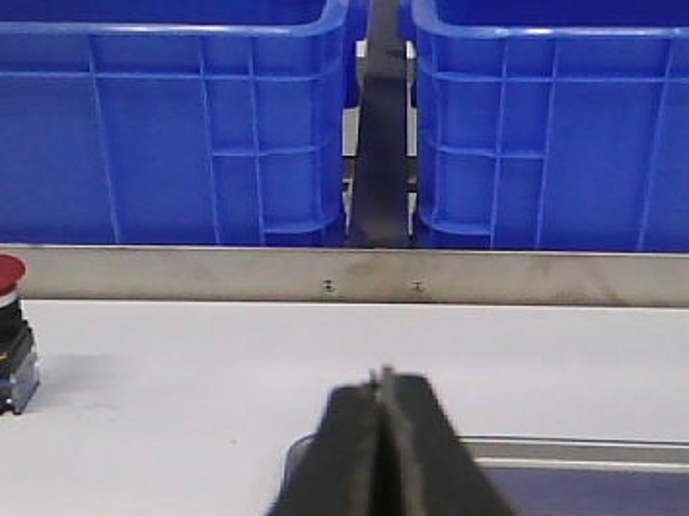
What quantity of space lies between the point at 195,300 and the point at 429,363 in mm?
165

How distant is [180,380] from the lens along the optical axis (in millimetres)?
527

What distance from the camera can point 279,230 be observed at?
0.602 m

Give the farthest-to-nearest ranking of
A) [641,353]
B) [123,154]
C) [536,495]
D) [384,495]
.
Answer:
[123,154] > [641,353] > [536,495] > [384,495]

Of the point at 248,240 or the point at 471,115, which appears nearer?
the point at 471,115

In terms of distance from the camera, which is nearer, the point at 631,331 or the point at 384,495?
the point at 384,495

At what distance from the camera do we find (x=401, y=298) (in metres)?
0.610

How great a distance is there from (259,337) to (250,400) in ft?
0.214

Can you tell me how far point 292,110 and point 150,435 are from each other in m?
0.201

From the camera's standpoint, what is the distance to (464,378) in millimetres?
525

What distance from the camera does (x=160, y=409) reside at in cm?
50.2

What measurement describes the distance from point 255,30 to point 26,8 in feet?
1.292

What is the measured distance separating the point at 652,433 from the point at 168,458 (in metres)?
0.236

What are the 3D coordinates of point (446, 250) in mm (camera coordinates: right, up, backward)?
(64, 5, -594)

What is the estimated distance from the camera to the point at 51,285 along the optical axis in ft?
2.033

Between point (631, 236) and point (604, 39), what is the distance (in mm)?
134

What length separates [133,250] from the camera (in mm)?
606

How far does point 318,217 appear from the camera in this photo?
59.9cm

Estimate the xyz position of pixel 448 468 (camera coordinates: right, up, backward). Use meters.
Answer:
(0.010, -0.020, -0.092)

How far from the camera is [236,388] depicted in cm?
51.9

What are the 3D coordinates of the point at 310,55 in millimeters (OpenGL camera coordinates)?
(-19, 115, -539)

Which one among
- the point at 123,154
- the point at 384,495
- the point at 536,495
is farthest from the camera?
the point at 123,154
